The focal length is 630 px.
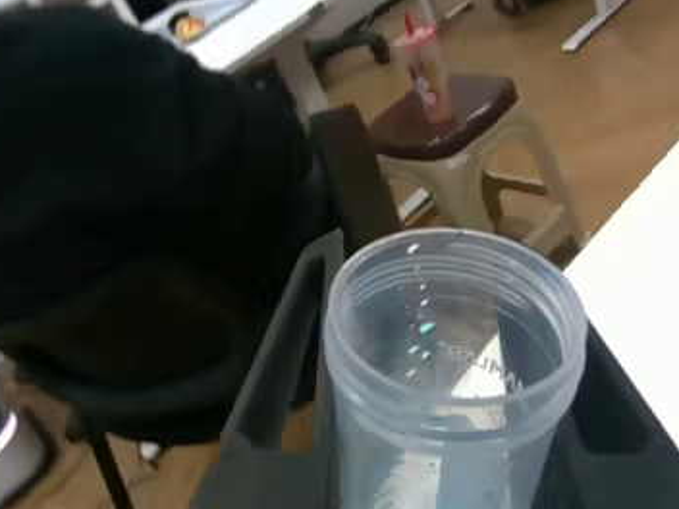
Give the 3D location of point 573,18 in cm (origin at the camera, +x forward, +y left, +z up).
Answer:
(258.6, -97.6, 98.0)

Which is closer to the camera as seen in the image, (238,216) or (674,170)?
(674,170)

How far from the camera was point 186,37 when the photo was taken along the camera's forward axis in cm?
170.5

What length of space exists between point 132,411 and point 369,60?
2614 millimetres

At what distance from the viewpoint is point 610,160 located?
1743mm

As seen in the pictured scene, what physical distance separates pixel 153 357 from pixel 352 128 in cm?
45.1

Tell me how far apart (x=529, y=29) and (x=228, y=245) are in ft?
7.71

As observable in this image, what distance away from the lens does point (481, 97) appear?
4.265 ft

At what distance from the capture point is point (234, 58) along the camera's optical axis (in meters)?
1.38

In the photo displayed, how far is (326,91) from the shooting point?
308.7cm

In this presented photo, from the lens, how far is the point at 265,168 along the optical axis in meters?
0.74

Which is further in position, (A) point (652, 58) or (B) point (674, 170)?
(A) point (652, 58)

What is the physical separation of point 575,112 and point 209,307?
1.63m

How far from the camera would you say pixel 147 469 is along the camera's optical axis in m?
1.56

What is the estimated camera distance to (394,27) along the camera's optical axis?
3.47 meters

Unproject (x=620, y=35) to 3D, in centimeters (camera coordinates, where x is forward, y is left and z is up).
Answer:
(231.3, -105.0, 81.6)

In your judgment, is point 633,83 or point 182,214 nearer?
point 182,214

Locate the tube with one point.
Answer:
(454, 382)
